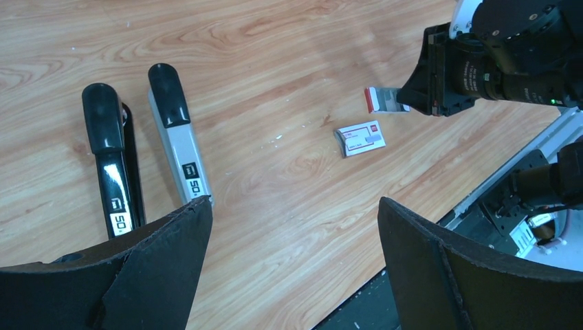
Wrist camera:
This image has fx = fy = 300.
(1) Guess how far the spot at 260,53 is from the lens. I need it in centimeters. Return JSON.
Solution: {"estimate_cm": 39.5}
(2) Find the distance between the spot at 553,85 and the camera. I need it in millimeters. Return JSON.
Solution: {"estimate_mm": 238}
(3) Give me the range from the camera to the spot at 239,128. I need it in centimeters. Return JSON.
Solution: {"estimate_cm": 35.9}
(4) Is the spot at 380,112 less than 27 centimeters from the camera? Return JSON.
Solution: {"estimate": false}
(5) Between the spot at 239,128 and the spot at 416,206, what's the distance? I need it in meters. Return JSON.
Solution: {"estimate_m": 0.267}
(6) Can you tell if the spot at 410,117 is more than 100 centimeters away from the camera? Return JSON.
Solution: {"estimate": false}
